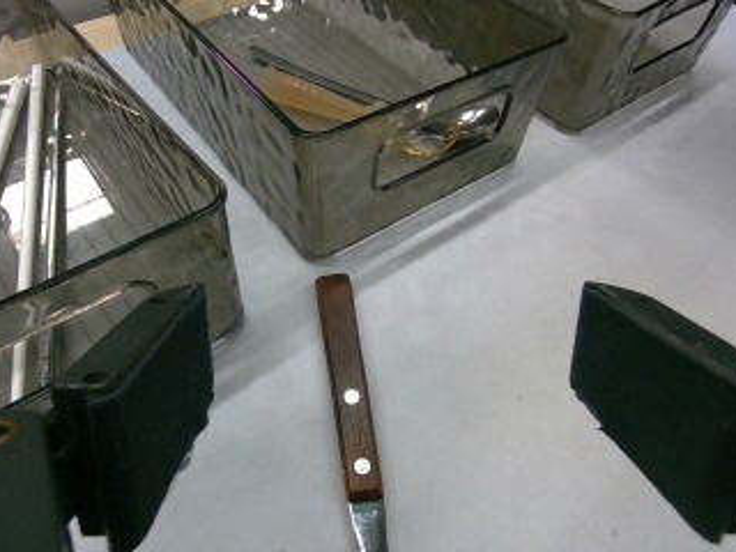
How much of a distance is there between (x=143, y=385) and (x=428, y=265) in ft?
0.63

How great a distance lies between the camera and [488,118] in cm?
28.6

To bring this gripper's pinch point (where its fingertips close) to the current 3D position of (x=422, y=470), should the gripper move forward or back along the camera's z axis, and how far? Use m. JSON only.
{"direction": "forward", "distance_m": 0.074}

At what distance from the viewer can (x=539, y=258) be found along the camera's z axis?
25.6cm

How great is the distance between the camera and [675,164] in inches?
12.18

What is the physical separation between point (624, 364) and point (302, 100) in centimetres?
26.6

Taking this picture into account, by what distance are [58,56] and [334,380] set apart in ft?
0.83

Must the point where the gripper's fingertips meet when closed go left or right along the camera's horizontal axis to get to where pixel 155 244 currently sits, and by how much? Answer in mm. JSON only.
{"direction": "left", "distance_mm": 72}

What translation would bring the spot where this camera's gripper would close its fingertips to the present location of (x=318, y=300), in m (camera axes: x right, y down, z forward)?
(-0.028, 0.003, 0.109)

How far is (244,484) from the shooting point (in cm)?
18.0

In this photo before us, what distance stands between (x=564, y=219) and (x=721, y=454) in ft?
0.73

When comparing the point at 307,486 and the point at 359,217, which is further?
the point at 359,217

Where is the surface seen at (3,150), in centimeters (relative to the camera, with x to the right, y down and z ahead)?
(-20.5, -7.1, 27.3)

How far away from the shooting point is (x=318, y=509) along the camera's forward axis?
17.7 centimetres

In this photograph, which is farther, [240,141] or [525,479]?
[240,141]

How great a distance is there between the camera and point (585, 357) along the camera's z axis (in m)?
0.10

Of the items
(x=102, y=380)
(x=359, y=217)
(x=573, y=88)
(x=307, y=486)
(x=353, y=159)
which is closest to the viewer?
(x=102, y=380)

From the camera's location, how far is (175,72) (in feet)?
0.92

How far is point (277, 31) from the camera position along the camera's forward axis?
0.38 metres

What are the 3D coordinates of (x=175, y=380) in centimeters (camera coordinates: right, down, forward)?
(-3.1, 1.7, 7.9)

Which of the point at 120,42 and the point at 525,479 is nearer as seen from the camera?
the point at 525,479

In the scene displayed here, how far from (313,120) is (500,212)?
12.7 centimetres

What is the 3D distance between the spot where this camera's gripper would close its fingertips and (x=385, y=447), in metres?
0.10

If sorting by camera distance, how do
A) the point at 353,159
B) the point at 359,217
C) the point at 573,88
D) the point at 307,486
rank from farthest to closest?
the point at 573,88 > the point at 359,217 > the point at 353,159 > the point at 307,486

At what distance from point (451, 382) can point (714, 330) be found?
0.13 metres

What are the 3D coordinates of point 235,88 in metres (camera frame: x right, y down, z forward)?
(-0.057, -0.081, 0.215)

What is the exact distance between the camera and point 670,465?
0.08 m
